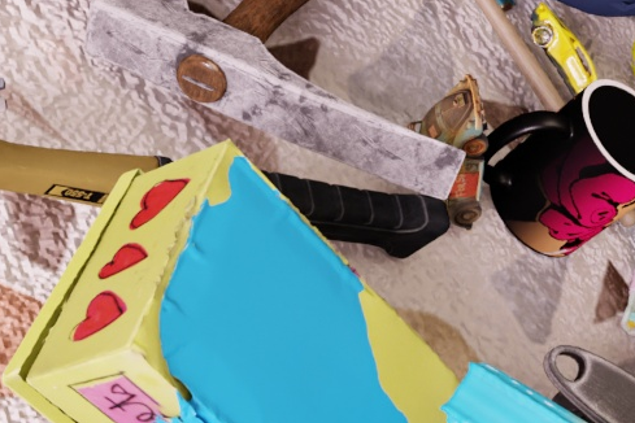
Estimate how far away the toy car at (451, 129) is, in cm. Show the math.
Endpoints: (470, 75), (467, 229)
Real size ≈ 9.5 cm
Size in pixels = √((470 − 467)² + (229 − 75)²) = 154 px
Focal length ≈ 1190 px
Depth = focal length × real size / size in pixels = 1190 × 9.5 / 154 = 73.4 cm
